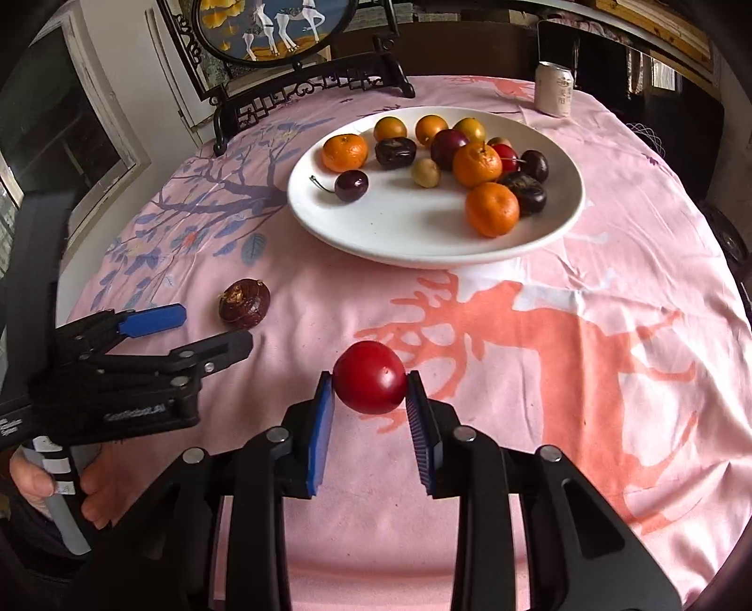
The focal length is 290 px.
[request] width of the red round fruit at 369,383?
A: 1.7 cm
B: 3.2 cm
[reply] B: 3.2 cm
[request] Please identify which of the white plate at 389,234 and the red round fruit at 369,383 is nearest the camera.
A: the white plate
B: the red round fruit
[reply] B: the red round fruit
